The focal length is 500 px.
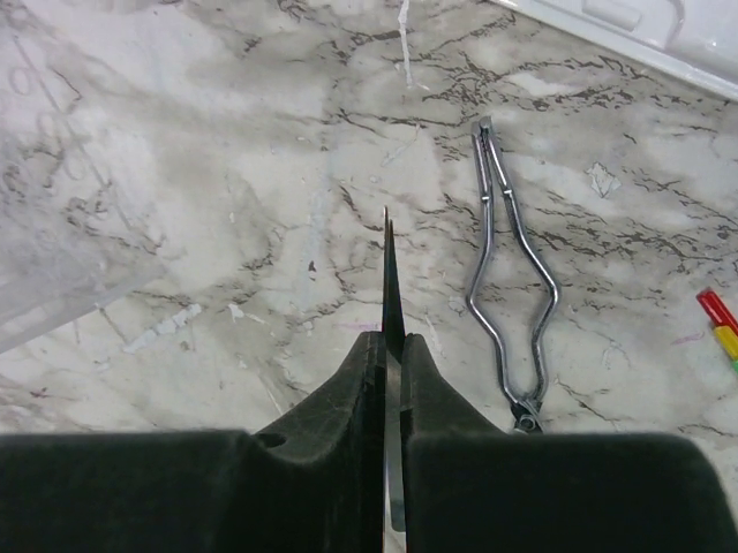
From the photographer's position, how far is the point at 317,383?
0.23m

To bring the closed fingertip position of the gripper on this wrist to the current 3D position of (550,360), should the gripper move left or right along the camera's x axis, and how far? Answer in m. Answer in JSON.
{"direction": "right", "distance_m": 0.062}

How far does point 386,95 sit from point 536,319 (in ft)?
0.32

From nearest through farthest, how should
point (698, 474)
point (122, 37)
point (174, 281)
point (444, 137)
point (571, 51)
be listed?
point (698, 474) < point (571, 51) < point (444, 137) < point (122, 37) < point (174, 281)

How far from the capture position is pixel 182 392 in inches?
10.23

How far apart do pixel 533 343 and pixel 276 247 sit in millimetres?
110

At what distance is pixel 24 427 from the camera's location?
0.32 metres

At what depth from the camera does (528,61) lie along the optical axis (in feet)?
0.50

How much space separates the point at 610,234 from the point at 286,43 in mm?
130

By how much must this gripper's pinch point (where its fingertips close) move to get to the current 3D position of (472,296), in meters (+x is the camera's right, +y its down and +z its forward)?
(0.031, -0.012, 0.037)

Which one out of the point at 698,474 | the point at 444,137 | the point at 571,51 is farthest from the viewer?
the point at 444,137

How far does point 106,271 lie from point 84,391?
3.21 inches

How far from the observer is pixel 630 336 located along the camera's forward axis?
17.4 cm

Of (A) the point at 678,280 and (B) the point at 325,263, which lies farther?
(B) the point at 325,263

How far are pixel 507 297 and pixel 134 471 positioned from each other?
165 mm

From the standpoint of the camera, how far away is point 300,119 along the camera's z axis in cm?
18.6

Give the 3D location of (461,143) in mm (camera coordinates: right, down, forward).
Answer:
(32, -46, 170)

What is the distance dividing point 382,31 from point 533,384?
14.1cm

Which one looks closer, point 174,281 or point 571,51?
point 571,51

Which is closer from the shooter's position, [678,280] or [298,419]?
[298,419]

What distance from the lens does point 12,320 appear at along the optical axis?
28.2 cm

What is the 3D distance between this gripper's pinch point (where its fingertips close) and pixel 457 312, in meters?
0.05

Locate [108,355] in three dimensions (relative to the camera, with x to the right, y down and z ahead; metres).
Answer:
(-0.132, 0.041, 0.268)

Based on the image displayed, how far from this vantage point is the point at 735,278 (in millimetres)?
155

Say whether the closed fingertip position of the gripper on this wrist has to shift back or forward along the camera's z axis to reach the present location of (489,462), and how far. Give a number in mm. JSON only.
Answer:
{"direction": "back", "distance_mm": 117}

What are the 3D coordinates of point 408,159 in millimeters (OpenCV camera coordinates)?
(14, -42, 178)

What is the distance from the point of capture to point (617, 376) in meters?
0.18
